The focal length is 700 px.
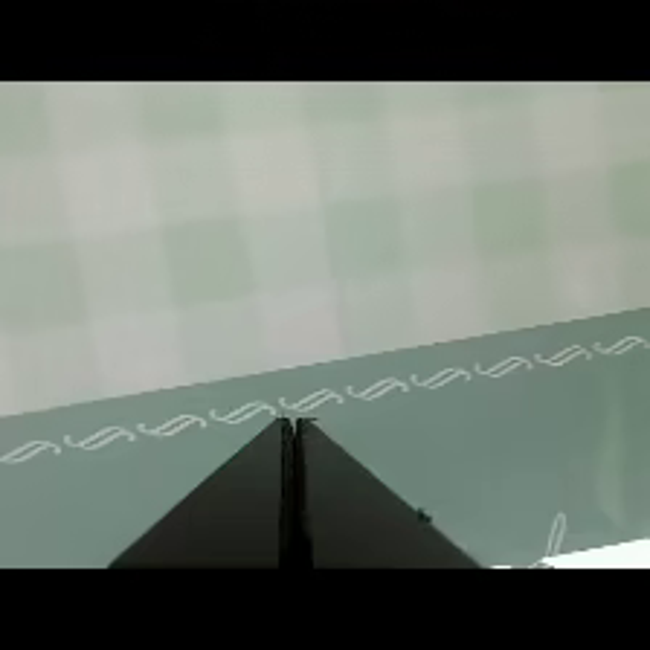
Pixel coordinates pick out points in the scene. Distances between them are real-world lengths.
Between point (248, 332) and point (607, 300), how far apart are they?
0.20m

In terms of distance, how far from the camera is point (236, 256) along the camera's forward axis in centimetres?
34.2

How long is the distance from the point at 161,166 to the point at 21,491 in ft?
0.56

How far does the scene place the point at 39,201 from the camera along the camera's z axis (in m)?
0.32

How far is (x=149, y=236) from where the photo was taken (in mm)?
333

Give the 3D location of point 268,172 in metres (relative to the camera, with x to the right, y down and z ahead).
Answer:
(-0.017, -0.080, 0.342)

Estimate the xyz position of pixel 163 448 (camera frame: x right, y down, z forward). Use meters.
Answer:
(-0.069, 0.055, 0.344)

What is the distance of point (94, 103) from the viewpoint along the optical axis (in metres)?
0.32

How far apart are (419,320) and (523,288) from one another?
0.06 metres

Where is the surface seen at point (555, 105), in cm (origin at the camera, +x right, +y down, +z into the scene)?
(13.3, -12.2, 36.8)

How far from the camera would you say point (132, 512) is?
34.4cm

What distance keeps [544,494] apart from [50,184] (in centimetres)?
30.3

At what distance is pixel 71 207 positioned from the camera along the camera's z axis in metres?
0.33

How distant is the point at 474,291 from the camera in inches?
14.50

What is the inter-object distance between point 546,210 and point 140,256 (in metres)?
0.21

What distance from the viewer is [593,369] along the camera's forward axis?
0.39 metres

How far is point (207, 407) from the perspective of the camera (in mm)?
346

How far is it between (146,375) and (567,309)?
0.743 ft
